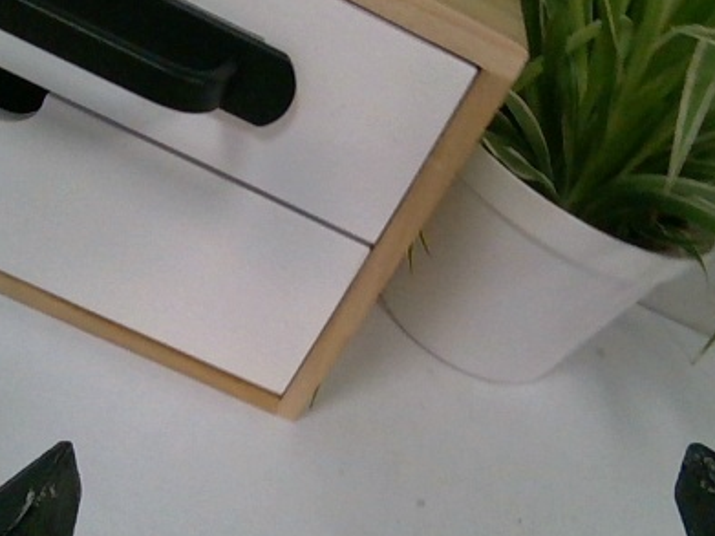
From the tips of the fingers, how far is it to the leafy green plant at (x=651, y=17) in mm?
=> About 304 mm.
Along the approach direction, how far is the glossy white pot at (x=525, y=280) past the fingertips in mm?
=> About 264 mm.
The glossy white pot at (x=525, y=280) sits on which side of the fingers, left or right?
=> Right.
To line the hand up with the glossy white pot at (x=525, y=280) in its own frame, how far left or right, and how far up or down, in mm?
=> 108 mm to the right; 116 mm down.
